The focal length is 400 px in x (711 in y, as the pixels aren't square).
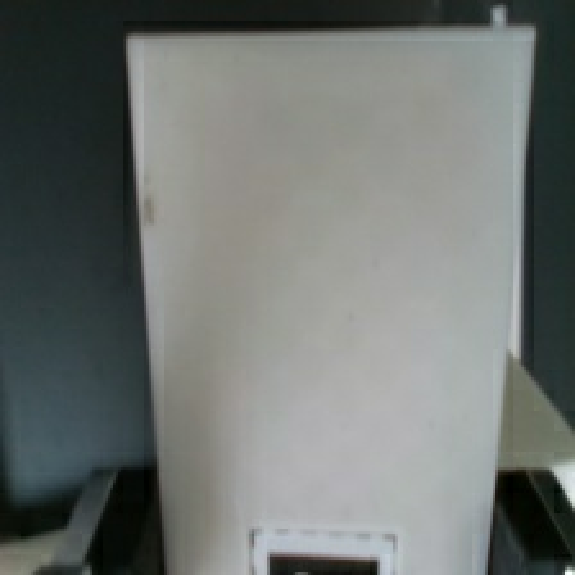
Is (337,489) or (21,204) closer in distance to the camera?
(337,489)

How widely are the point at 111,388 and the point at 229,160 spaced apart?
0.249 m

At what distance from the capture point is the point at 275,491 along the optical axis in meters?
0.073

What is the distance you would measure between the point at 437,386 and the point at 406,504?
0.013 metres

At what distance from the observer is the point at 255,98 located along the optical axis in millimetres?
64

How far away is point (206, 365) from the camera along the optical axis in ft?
0.233

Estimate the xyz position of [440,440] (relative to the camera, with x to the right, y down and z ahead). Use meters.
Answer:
(0.026, 0.015, 0.071)

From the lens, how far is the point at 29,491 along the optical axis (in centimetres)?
29.3

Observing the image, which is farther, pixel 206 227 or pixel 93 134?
pixel 93 134

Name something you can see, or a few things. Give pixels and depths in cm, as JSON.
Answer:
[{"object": "panel", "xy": [314, 283], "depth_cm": 6.8}]

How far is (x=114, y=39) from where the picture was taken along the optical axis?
24.7cm

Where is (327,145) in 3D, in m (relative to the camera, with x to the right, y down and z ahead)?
(0.006, -0.012, 0.065)

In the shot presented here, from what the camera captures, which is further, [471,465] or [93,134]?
[93,134]

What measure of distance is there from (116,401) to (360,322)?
0.838ft

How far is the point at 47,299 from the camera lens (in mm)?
271

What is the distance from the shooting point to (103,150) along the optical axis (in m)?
0.257

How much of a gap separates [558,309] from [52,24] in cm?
34.4

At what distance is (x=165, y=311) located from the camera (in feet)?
0.230
